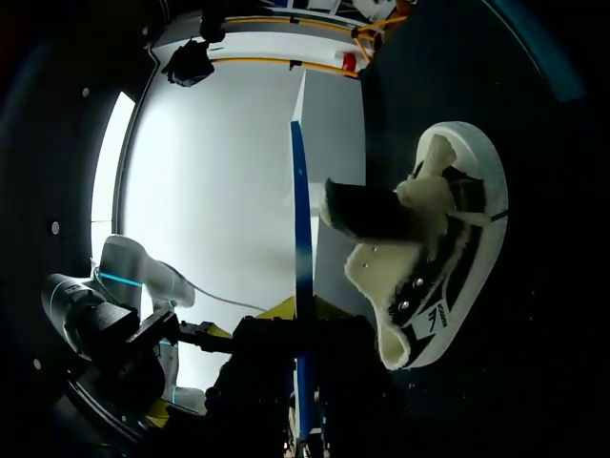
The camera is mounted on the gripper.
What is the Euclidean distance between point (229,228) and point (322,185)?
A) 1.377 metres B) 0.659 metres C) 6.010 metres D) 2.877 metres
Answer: A) 1.377 metres
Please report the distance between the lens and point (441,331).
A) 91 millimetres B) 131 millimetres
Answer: B) 131 millimetres
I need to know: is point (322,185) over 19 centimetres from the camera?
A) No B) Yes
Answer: B) Yes
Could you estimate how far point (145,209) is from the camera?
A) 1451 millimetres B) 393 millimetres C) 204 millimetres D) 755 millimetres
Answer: A) 1451 millimetres
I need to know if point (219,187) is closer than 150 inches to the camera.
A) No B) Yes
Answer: B) Yes
